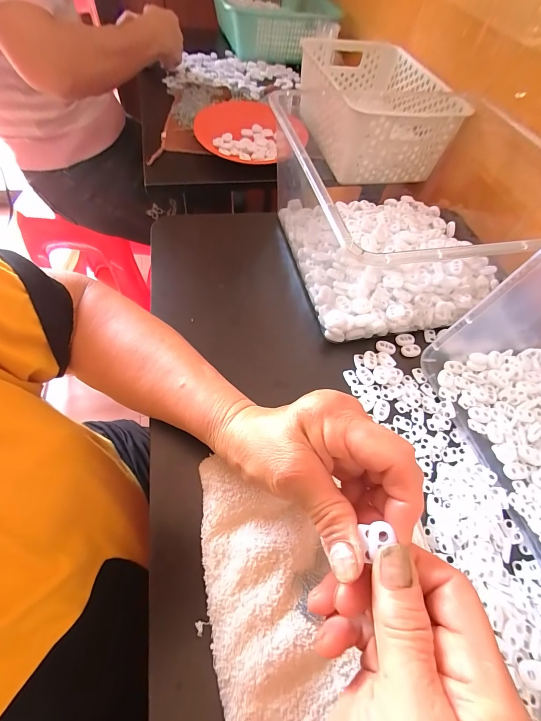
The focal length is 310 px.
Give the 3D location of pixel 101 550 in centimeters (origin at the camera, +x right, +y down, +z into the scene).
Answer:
(-13.0, 14.6, 24.1)

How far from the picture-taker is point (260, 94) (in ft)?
2.08

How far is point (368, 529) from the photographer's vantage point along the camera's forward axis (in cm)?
16.5

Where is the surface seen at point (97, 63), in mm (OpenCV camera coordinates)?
(-256, -438, 463)

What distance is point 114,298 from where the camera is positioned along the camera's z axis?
296 millimetres

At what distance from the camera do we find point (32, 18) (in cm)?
41.3

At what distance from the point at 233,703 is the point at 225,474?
0.429 ft

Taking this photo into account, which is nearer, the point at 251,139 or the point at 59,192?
the point at 251,139

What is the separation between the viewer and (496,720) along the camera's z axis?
0.366 feet

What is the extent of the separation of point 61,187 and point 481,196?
874 millimetres

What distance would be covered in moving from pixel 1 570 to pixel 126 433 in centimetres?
28.5

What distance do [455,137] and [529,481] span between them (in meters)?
0.51

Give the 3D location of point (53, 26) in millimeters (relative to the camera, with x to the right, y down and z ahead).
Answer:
(-297, -457, 429)

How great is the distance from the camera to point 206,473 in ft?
0.84

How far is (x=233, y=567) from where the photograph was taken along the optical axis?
223 mm

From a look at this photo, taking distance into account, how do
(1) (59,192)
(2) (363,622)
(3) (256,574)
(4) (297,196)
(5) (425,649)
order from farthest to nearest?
(1) (59,192), (4) (297,196), (3) (256,574), (2) (363,622), (5) (425,649)

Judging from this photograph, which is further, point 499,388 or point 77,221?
point 77,221

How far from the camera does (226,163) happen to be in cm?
51.6

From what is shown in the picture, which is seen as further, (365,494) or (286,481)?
(365,494)

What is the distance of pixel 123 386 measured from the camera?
10.04 inches

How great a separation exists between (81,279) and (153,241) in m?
0.20

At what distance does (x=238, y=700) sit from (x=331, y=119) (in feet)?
2.33

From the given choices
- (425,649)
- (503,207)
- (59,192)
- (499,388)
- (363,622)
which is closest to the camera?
(425,649)
